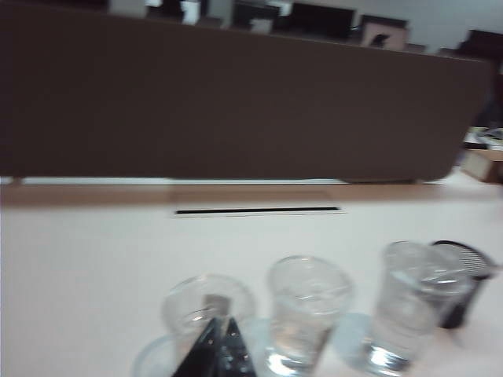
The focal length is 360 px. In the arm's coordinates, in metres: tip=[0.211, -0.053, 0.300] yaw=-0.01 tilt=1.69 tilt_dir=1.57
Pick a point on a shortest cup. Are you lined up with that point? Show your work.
Shortest cup: pixel (206, 301)
Where the gripper would land if lowered straight down: below the picture
Error right in the picture: about -0.029 m
Error up in the picture: about 0.229 m
Picture right, in the arm's axes = (cos(yaw), sin(yaw)) = (cos(-0.01), sin(-0.01)) = (1.000, -0.010)
Picture up, in the arm's axes = (-sin(yaw), cos(yaw)) = (0.010, 1.000)
Move = error right * picture right + error up * picture up = -0.029 * (1.000, -0.010) + 0.229 * (0.010, 1.000) = (-0.027, 0.229) m
New position = tip + move = (0.211, -0.053) + (-0.027, 0.229) = (0.184, 0.176) m
Distance to move = sqrt((-0.027)^2 + 0.229^2) = 0.231 m
Lined up (within 0.02 m)? 0.231 >= 0.02, so no
